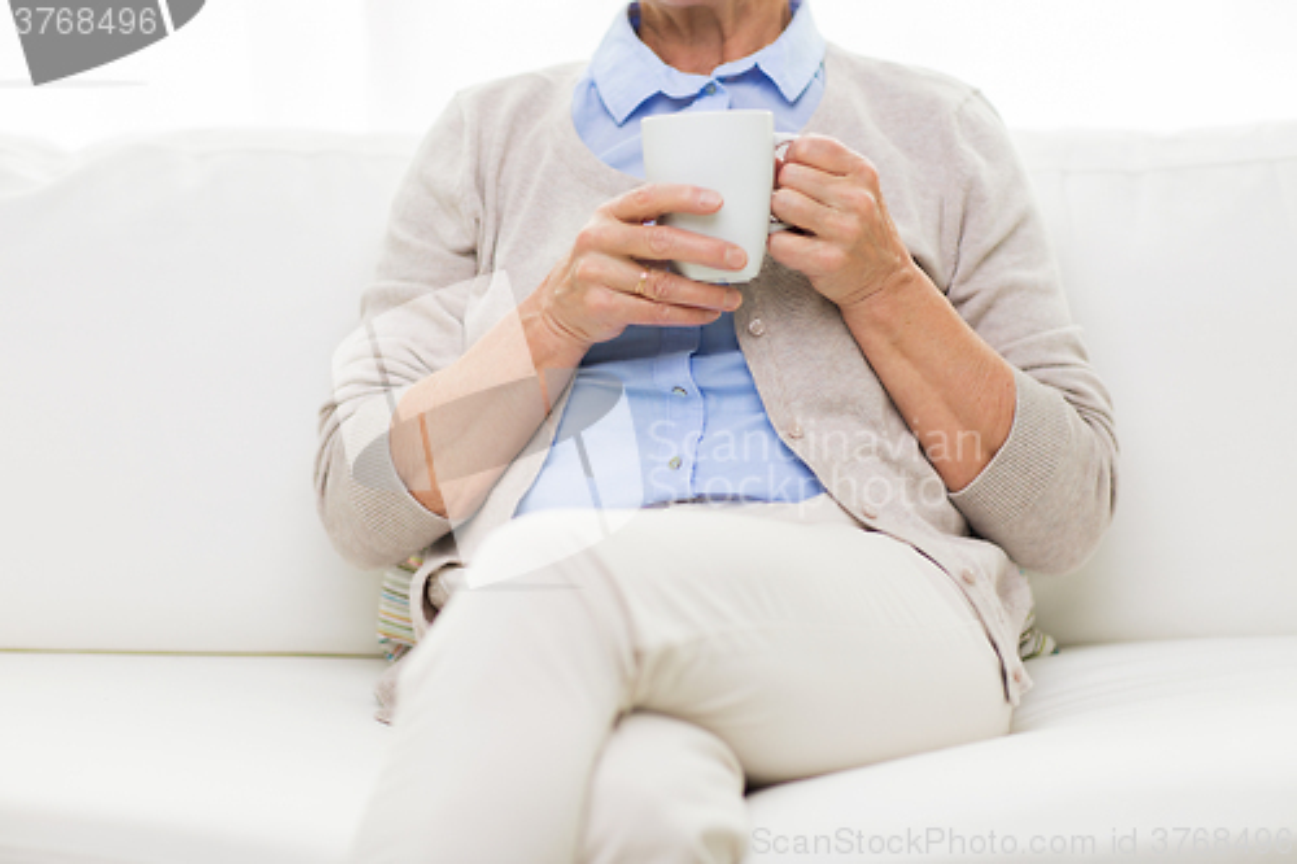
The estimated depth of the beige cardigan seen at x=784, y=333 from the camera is 44.8 in.
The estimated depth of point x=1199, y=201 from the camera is 50.6 in.
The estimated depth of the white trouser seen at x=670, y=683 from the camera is 34.1 in.
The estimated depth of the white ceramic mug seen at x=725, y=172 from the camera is 38.7 in.
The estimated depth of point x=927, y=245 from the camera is 46.1 in.
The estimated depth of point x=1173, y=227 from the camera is 50.3 in.
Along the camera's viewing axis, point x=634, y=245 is 40.2 in out.
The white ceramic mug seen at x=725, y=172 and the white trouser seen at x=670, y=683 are 12.1 in apart.
